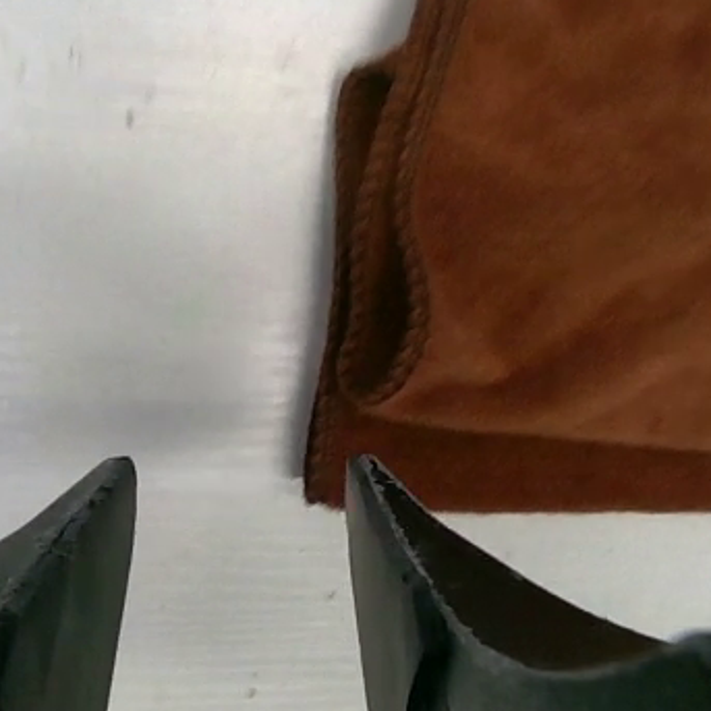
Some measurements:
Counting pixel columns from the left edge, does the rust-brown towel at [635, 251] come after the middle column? Yes.
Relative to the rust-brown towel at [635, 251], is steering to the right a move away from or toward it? Toward.
